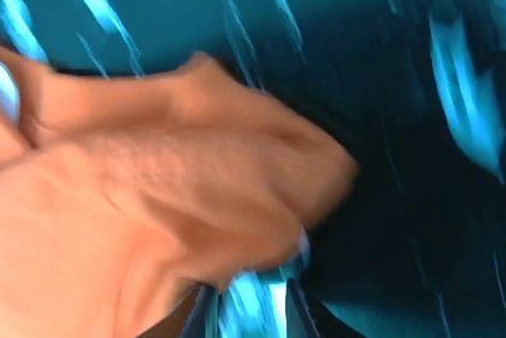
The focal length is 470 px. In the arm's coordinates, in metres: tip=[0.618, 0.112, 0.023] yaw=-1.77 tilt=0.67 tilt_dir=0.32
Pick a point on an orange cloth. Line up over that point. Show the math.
Orange cloth: pixel (37, 243)
Where the gripper would land: (257, 279)
Offset right in the image ≈ -0.081 m
Offset up in the image ≈ 0.008 m
Image right, in the arm's axes = (cos(yaw), sin(yaw)) = (cos(-1.77), sin(-1.77)) = (-0.198, -0.980)
Image up, in the arm's axes = (-sin(yaw), cos(yaw)) = (0.980, -0.198)
Move = offset right * image right + offset up * image up = -0.081 * (-0.198, -0.980) + 0.008 * (0.980, -0.198) = (0.024, 0.078) m
Target = tip + move = (0.618, 0.112) + (0.024, 0.078) = (0.642, 0.190) m
Length of the move = sqrt(0.024^2 + 0.078^2) = 0.082 m
Already lined up (within 0.02 m)? 0.082 >= 0.02, so no
